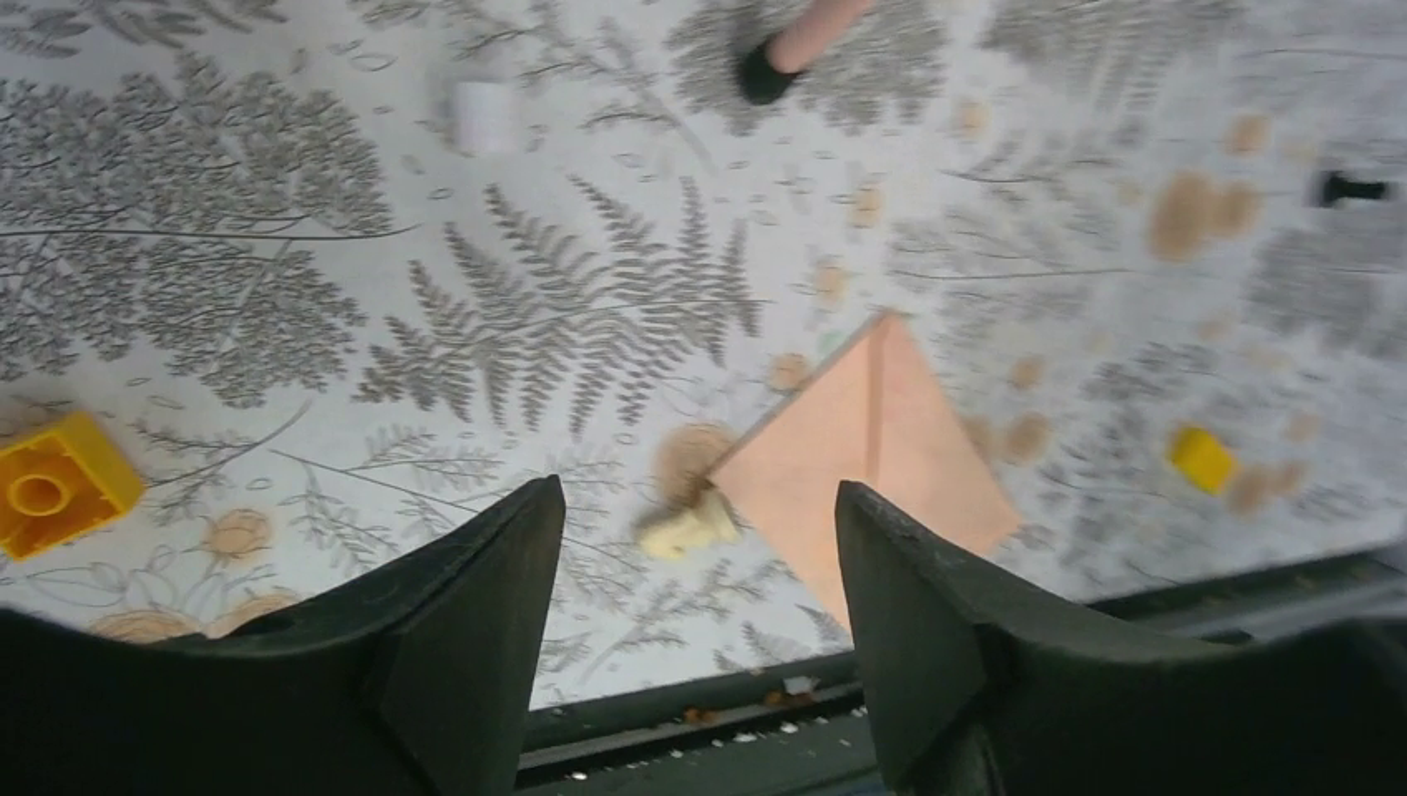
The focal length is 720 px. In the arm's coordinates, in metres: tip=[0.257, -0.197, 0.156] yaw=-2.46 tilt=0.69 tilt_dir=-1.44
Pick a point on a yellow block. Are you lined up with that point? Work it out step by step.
Yellow block: at (70, 485)
Spot straight below the gripper: (553, 354)
Error right in the picture ~ -0.150 m
Error up in the picture ~ -0.024 m
Picture right, in the arm's axes = (cos(yaw), sin(yaw)) = (cos(-2.46), sin(-2.46)) = (-0.777, -0.630)
Picture up, in the arm's axes = (-sin(yaw), cos(yaw)) = (0.630, -0.777)
Move = error right * picture right + error up * picture up = -0.150 * (-0.777, -0.630) + (-0.024) * (0.630, -0.777) = (0.101, 0.113) m
Goal = tip + move = (0.257, -0.197) + (0.101, 0.113) = (0.358, -0.084) m
Distance to move = sqrt(0.101**2 + 0.113**2) = 0.152 m
Lined up (within 0.02 m)? 0.152 >= 0.02, so no
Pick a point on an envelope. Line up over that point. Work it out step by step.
Envelope: at (866, 427)
Spot straight below the gripper: (553, 354)
Error right in the picture ~ 0.143 m
Error up in the picture ~ -0.046 m
Picture right, in the arm's axes = (cos(yaw), sin(yaw)) = (cos(-2.46), sin(-2.46)) = (-0.777, -0.630)
Picture up, in the arm's axes = (-sin(yaw), cos(yaw)) = (0.630, -0.777)
Move = error right * picture right + error up * picture up = 0.143 * (-0.777, -0.630) + (-0.046) * (0.630, -0.777) = (-0.140, -0.054) m
Goal = tip + move = (0.257, -0.197) + (-0.140, -0.054) = (0.117, -0.251) m
Distance to move = sqrt((-0.140)**2 + (-0.054)**2) = 0.150 m
Lined up to begin with (within 0.02 m)? 0.150 >= 0.02, so no
